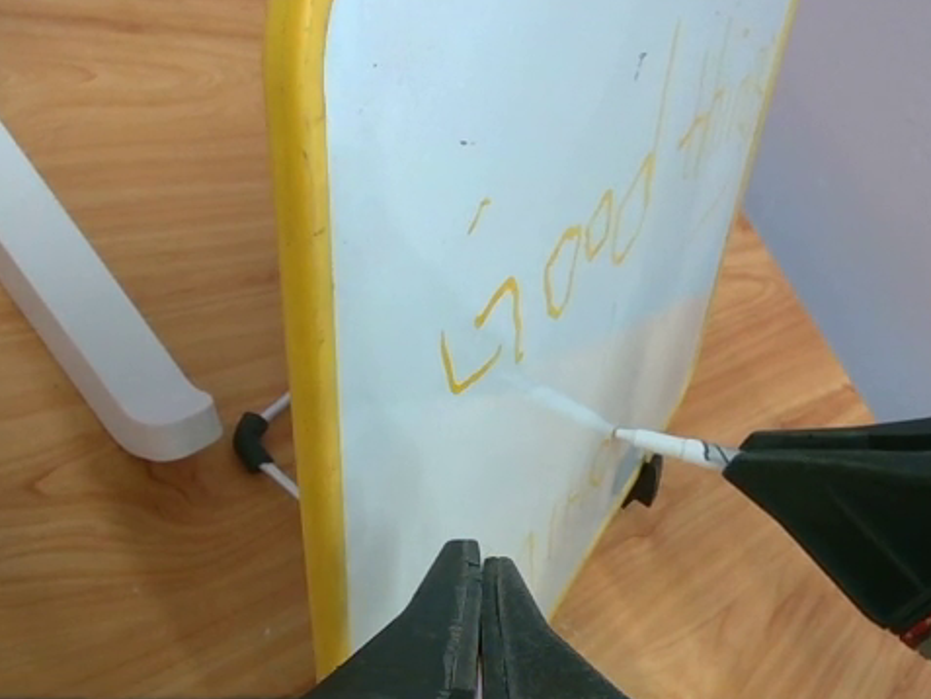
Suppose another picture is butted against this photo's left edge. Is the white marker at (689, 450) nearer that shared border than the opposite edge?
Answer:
No.
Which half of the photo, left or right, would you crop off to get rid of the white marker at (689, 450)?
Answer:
Right.
